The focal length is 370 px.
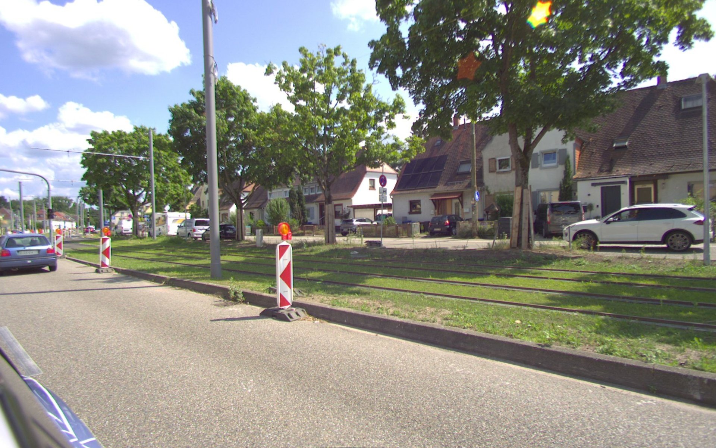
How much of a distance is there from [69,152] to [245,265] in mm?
25099

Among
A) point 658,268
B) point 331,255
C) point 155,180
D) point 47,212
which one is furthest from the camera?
point 155,180

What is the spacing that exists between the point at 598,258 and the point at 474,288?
5.77m

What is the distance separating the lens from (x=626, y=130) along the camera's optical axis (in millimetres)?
24242

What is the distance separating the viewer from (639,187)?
72.9ft

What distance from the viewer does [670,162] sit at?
21288 millimetres

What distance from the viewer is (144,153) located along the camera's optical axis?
1626 inches

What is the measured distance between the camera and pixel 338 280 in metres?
9.84

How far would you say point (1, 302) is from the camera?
804cm

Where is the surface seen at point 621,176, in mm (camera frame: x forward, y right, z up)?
(22341, 16120, 2681)

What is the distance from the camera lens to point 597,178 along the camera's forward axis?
23.2 m

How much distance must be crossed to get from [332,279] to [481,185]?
21.3 metres

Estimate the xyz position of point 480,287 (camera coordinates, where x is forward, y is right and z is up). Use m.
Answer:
(8.17, 2.80, -1.37)

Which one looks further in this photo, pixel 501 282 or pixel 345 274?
pixel 345 274

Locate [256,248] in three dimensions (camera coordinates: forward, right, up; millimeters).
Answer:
(22547, -5841, -1512)

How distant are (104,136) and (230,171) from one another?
21.5 metres

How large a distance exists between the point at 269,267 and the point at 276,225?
1164 inches

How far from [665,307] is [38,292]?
13.4m

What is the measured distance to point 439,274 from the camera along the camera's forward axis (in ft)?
34.0

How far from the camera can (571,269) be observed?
10.2 m

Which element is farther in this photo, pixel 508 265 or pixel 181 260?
pixel 181 260

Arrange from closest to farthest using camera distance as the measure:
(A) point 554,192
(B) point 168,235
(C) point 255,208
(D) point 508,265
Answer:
(D) point 508,265 < (A) point 554,192 < (B) point 168,235 < (C) point 255,208

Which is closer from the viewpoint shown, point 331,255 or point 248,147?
point 331,255
